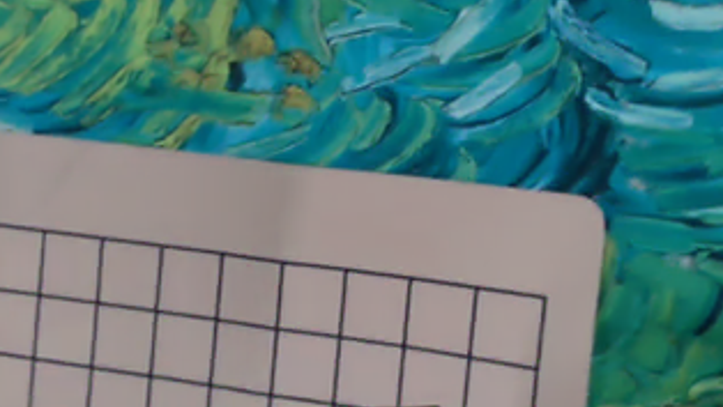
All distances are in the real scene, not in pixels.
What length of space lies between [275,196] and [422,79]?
0.07m

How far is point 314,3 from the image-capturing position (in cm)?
35.2

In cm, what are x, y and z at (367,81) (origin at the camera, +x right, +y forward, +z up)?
(0.2, 35.1, 4.1)

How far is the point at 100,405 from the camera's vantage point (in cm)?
38.2

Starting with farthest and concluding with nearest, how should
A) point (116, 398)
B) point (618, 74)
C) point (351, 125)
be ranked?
point (116, 398)
point (351, 125)
point (618, 74)

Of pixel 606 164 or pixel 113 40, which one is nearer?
pixel 606 164

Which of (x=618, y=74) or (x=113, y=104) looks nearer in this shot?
(x=618, y=74)

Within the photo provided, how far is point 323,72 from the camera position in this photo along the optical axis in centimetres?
35.4

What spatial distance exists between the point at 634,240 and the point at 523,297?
40 millimetres

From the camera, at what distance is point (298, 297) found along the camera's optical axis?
0.36 metres

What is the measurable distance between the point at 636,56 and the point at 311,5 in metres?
0.11

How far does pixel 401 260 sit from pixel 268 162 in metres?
0.06

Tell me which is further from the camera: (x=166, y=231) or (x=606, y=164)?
(x=166, y=231)

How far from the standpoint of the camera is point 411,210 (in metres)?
0.35

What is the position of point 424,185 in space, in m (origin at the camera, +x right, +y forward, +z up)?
(0.021, 0.349, 0.006)

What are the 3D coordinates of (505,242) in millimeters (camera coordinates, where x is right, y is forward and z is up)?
(48, 345, -13)

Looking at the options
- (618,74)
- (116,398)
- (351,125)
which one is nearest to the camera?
(618,74)

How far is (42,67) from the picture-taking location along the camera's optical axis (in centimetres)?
37.6

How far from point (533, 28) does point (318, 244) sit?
0.338 feet

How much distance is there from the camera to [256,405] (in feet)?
1.21

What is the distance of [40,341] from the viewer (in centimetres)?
38.5

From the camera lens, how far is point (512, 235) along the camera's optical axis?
1.128 ft

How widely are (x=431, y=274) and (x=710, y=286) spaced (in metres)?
0.09
